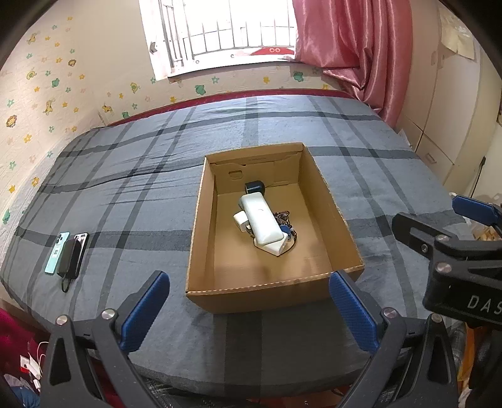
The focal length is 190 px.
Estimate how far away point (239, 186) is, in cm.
46.2
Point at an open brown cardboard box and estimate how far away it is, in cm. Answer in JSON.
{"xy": [317, 201], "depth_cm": 35.6}
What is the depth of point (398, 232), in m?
0.099
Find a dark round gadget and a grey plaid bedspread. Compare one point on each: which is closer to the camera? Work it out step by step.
Dark round gadget: pixel (255, 187), depth ≈ 42.4 cm
Grey plaid bedspread: pixel (125, 195), depth ≈ 52.1 cm
Comparison: 42.4 < 52.1
Answer: dark round gadget
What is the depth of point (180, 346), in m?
0.248
